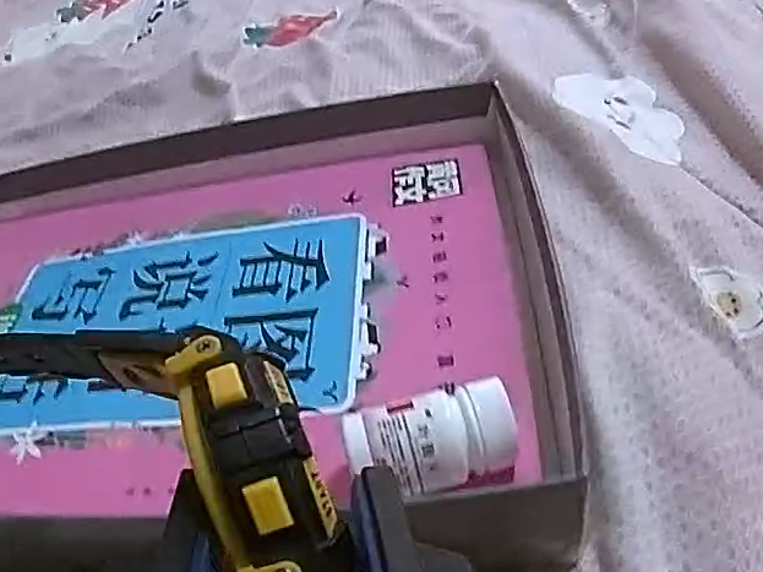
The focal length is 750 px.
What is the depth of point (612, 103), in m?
0.366
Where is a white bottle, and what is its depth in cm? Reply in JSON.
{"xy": [434, 428], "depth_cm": 19.4}
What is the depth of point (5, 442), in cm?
26.9
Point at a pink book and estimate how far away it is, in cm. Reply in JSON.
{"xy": [250, 299], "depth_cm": 29.9}
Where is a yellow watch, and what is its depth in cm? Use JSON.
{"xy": [254, 431], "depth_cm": 10.4}
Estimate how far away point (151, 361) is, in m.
0.120
